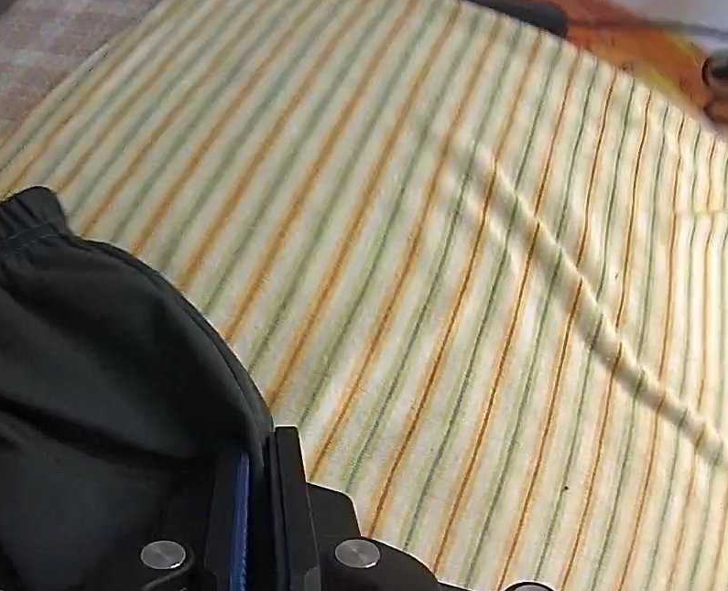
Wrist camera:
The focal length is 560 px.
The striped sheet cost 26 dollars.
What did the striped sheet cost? 26 dollars
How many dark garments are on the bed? One
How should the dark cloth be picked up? Pinch an edge of the fabric firmly and lift it slowly.
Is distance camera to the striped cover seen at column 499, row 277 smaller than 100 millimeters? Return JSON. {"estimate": false}
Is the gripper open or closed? Closed
